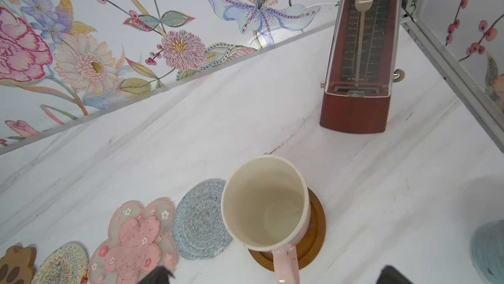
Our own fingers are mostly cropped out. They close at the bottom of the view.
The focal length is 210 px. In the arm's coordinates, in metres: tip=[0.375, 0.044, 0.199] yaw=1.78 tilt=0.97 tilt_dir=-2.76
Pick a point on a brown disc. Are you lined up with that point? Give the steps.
Brown disc: pixel (310, 245)
Spot straight below the gripper: (296, 277)
Gap right in the picture ≈ 0.007 m
Gap up in the picture ≈ 0.032 m
Picture right, in the arm's axes = (cos(yaw), sin(yaw)) = (cos(1.78), sin(1.78)) = (-0.208, 0.978)
Picture up, in the arm's axes = (-sin(yaw), cos(yaw)) = (-0.978, -0.208)
Move = gap right × picture right + gap up × picture up = 0.007 × (-0.208, 0.978) + 0.032 × (-0.978, -0.208) = (-0.033, 0.000) m
New position = tip + move = (0.375, 0.044) + (-0.033, 0.000) = (0.342, 0.044) m
Length of the move = √((-0.033)² + 0.000²) = 0.033 m
Lined up (within 0.02 m)? 0.033 ≥ 0.02, so no
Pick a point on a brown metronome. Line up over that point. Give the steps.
Brown metronome: pixel (360, 76)
Spot straight below the gripper: (296, 277)
Gap right in the picture ≈ 0.088 m
Gap up in the picture ≈ 0.197 m
Picture right, in the arm's axes = (cos(yaw), sin(yaw)) = (cos(1.78), sin(1.78)) = (-0.208, 0.978)
Picture up, in the arm's axes = (-sin(yaw), cos(yaw)) = (-0.978, -0.208)
Move = gap right × picture right + gap up × picture up = 0.088 × (-0.208, 0.978) + 0.197 × (-0.978, -0.208) = (-0.211, 0.045) m
New position = tip + move = (0.375, 0.044) + (-0.211, 0.045) = (0.164, 0.089) m
Length of the move = √((-0.211)² + 0.045²) = 0.216 m
Already lined up (within 0.02 m)? 0.216 ≥ 0.02, so no
